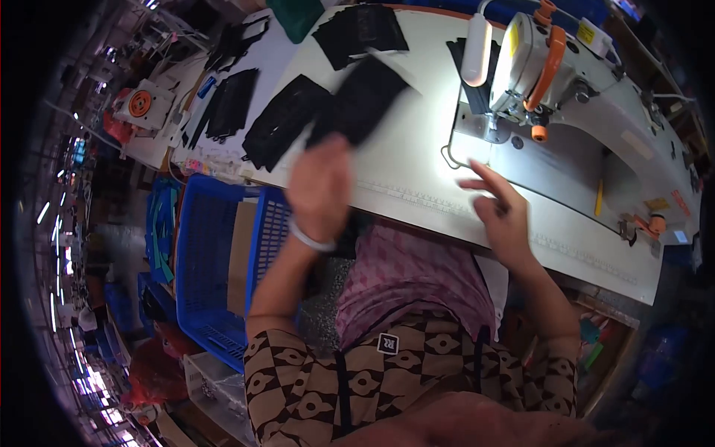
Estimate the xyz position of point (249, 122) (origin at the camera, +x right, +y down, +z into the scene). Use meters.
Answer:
(-0.294, -0.254, 0.463)

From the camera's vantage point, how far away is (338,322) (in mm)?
536

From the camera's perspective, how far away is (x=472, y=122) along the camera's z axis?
0.330 metres

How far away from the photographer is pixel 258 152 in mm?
394

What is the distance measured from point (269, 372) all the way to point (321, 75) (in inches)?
20.00

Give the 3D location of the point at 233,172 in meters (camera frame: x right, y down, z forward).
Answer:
(-0.317, -0.124, 0.456)

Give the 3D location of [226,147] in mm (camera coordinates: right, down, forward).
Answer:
(-356, -194, 464)

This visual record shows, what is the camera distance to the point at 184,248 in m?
0.640

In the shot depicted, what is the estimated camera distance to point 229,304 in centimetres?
86.3

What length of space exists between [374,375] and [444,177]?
293 mm

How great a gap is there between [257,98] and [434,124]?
1.443 feet

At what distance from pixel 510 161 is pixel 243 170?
0.504 metres

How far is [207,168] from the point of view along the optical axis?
48.6 cm

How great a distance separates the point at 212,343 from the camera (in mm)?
643

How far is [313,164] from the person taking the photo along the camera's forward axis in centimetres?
24.1

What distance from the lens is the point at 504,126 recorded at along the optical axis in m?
0.317

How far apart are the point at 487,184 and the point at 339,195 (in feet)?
0.577
